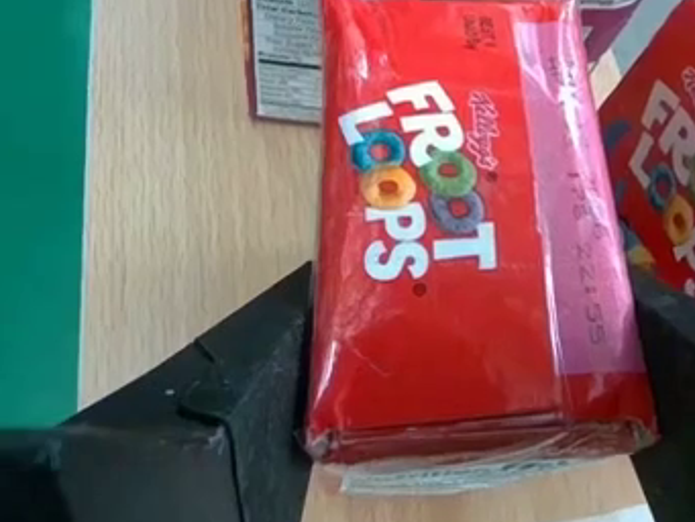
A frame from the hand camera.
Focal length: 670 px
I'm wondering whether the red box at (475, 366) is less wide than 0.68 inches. No
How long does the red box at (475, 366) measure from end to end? About 3 inches
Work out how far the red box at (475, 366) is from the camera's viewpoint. About 3 inches
